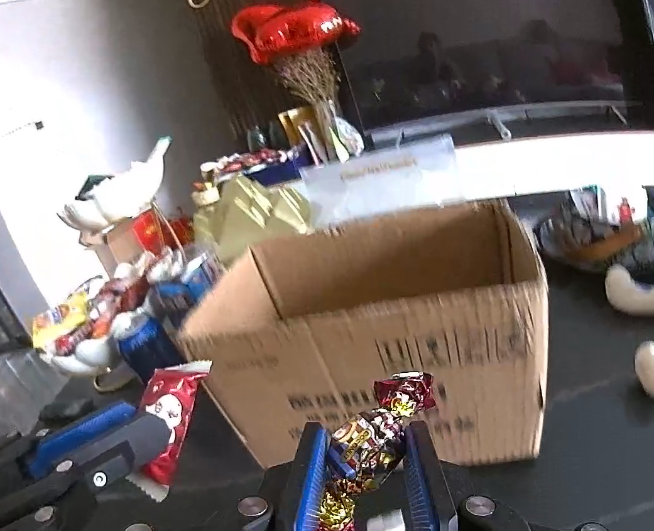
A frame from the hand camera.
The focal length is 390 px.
[INFO] farther target (point (422, 233), point (159, 164)): point (159, 164)
[INFO] distant one of point (548, 259), point (317, 40): point (317, 40)
[INFO] Euclidean distance point (317, 40) to point (383, 122) (inches): 19.1
[INFO] point (383, 122) compared to point (558, 362), nearer: point (558, 362)
[INFO] point (201, 198) depth from viewpoint (inches): 64.7
[INFO] d(point (558, 362), point (422, 233)) (inches): 6.9
